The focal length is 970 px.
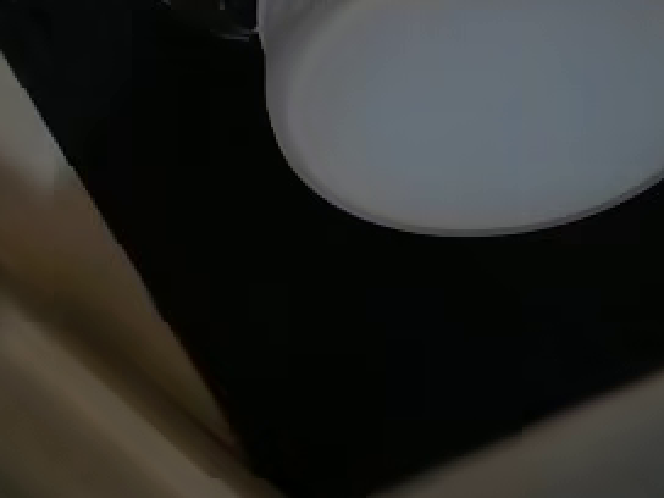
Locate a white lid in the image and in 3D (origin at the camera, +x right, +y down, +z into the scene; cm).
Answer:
(499, 79), at (1.2, -1.2, 6.7)

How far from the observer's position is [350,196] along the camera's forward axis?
7.9 cm

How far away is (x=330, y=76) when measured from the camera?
6.7 centimetres

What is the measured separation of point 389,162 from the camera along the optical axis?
0.073 m

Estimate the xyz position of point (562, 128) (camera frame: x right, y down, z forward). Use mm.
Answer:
(17, -9, 70)

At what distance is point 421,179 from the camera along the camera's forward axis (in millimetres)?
75

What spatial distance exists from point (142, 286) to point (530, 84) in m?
0.695

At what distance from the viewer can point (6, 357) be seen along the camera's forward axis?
26.82 inches

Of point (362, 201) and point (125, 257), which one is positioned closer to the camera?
point (362, 201)

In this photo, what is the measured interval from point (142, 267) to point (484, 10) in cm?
69.3

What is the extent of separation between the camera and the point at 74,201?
2.407ft

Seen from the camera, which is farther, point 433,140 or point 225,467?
point 225,467

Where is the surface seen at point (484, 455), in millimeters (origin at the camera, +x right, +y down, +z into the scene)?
(112, 149, 718)

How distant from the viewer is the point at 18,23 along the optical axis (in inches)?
27.46

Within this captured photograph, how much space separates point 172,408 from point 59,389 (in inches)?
3.93

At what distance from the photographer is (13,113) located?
2.372 ft

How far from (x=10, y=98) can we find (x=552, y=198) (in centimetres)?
70.0
